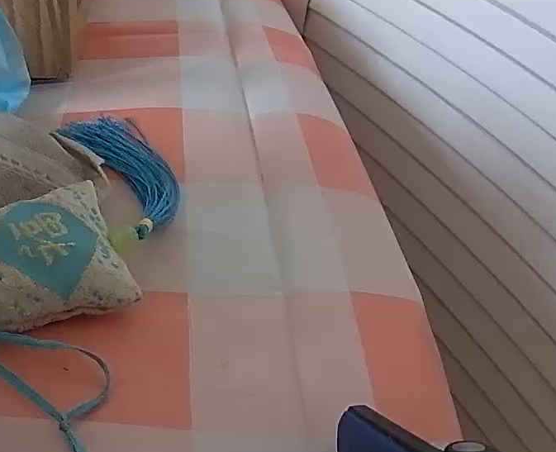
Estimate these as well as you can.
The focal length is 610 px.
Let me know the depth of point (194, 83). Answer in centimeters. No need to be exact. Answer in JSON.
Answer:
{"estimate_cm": 31}
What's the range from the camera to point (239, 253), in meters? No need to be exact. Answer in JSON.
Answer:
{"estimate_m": 0.22}
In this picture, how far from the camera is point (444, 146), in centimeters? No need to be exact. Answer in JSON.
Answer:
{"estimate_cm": 39}
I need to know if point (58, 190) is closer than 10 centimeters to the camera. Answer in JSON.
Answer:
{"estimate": false}
